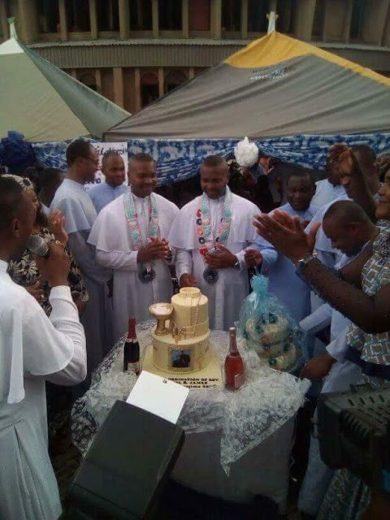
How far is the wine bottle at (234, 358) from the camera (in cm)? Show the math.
Edge pixels: (232, 326), (235, 390)
Real span ≈ 36.4 cm
Apparent span = √((235 − 232)² + (390 − 326)²) = 64 px
Focal length ≈ 410 px
Distance = focal length × real span ÷ apparent span = 410 × 36.4 ÷ 64 = 233.2 cm
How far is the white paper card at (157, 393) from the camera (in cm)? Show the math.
Edge pixels: (133, 385), (183, 407)
Real span ≈ 21.0 cm
Apparent span = √((183 − 133)² + (407 − 385)²) = 55 px
Distance = focal length × real span ÷ apparent span = 410 × 21.0 ÷ 55 = 156.5 cm
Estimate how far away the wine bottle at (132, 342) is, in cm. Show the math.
Edge pixels: (133, 317), (131, 372)
Real span ≈ 32.8 cm
Apparent span = √((133 − 131)² + (372 − 317)²) = 55 px
Distance = focal length × real span ÷ apparent span = 410 × 32.8 ÷ 55 = 244.5 cm
